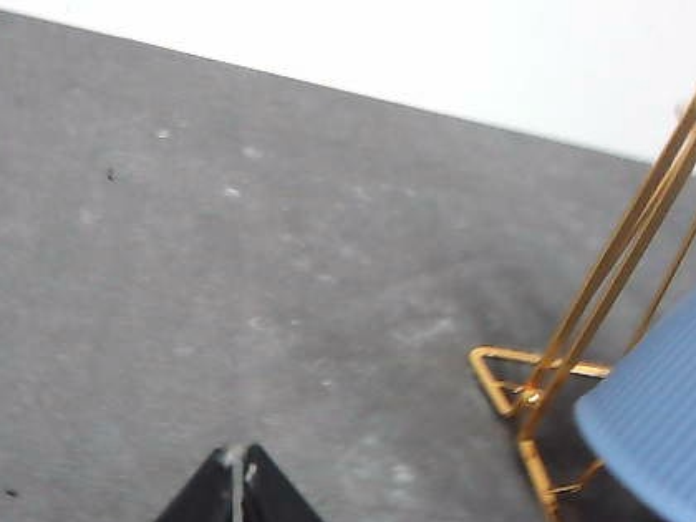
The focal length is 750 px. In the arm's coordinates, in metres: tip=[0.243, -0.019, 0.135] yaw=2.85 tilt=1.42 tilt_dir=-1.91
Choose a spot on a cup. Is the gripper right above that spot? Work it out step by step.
Cup: pixel (688, 431)
Going straight down, the gripper lands: below the picture
Gap right in the picture ≈ 0.161 m
Gap up in the picture ≈ 0.100 m
Picture right, in the arm's axes = (cos(yaw), sin(yaw)) = (cos(2.85), sin(2.85)) = (-0.958, 0.287)
Picture up, in the arm's axes = (-sin(yaw), cos(yaw)) = (-0.287, -0.958)
Move = gap right · picture right + gap up · picture up = 0.161 · (-0.958, 0.287) + 0.100 · (-0.287, -0.958) = (-0.183, -0.050) m
Target = tip + move = (0.243, -0.019) + (-0.183, -0.050) = (0.060, -0.069) m
Length of the move = √((-0.183)² + (-0.050)²) = 0.190 m
Lined up (within 0.02 m)? 0.190 ≥ 0.02, so no
